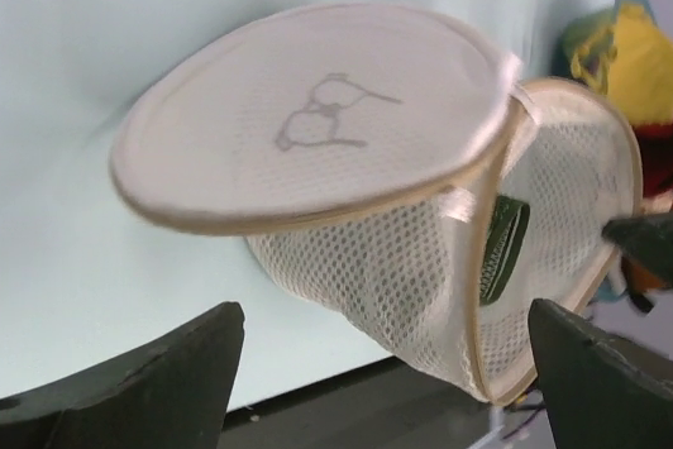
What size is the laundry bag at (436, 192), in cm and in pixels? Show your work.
True size ≈ 24.7 cm
Edge pixels: (192, 57), (599, 283)
Apparent size = √((599 − 192)² + (283 − 57)²) = 466 px
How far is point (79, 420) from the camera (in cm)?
7.2
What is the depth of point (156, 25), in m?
0.213
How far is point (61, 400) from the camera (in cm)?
7.5
